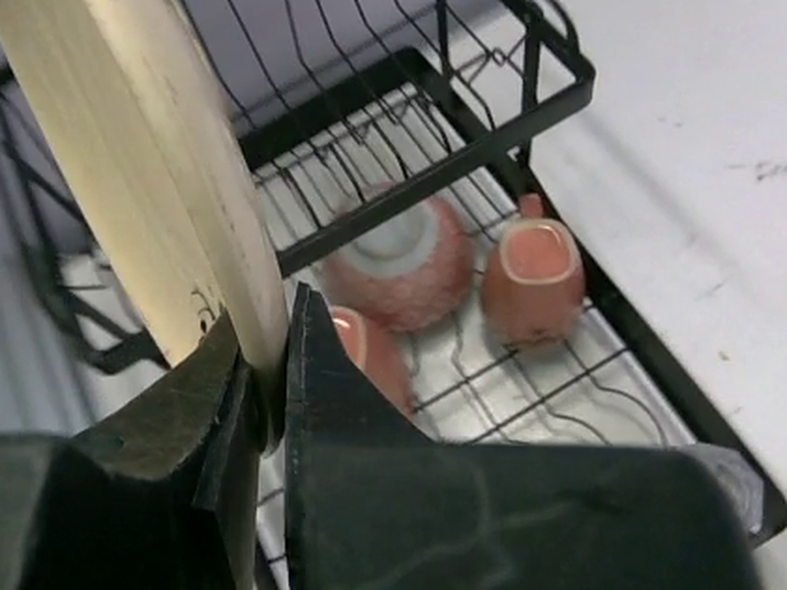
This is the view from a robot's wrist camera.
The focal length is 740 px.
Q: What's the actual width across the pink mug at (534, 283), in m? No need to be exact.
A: 0.06 m
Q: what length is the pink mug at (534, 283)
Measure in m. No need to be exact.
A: 0.10 m
